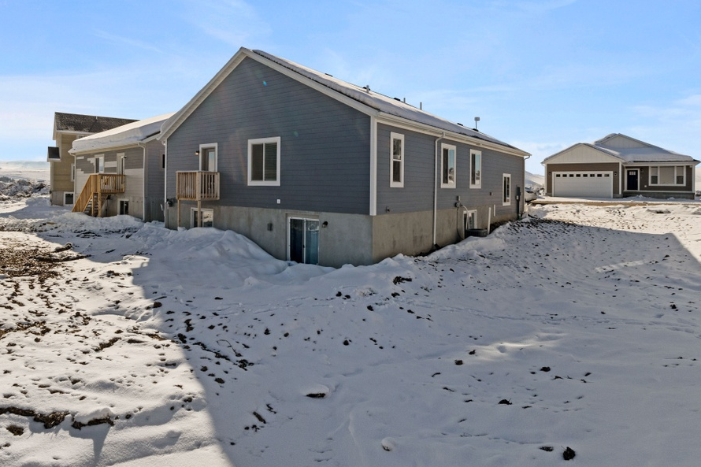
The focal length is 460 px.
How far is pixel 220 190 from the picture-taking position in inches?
757

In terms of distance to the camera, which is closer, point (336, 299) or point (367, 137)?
point (336, 299)

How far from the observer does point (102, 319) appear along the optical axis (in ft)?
31.3

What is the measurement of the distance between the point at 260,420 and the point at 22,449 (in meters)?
2.48

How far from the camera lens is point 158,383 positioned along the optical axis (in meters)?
6.43

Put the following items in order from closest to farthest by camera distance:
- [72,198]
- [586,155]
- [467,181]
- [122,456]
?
[122,456], [467,181], [72,198], [586,155]

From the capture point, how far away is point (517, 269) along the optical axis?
51.2ft

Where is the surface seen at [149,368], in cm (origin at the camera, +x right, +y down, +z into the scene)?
(-303, 202, 701)

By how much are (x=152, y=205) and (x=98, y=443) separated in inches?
915

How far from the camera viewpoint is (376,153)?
14.4m

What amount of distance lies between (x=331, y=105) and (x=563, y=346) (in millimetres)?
10207

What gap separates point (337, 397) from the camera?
661cm

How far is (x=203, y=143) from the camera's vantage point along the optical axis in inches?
792

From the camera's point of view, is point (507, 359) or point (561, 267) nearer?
point (507, 359)

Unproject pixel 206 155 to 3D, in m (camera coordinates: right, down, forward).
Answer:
(-6.36, -3.48, 20.22)

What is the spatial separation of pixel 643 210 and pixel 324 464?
32184mm

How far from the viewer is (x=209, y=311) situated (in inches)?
406

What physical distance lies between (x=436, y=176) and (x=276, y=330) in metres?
11.2

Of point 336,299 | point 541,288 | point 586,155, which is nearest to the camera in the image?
point 336,299

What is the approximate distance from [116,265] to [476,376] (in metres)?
11.4

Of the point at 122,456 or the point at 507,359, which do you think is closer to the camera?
the point at 122,456

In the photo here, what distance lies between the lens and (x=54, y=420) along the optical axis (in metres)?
5.30

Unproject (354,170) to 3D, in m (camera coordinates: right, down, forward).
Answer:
(0.11, -2.04, 14.68)
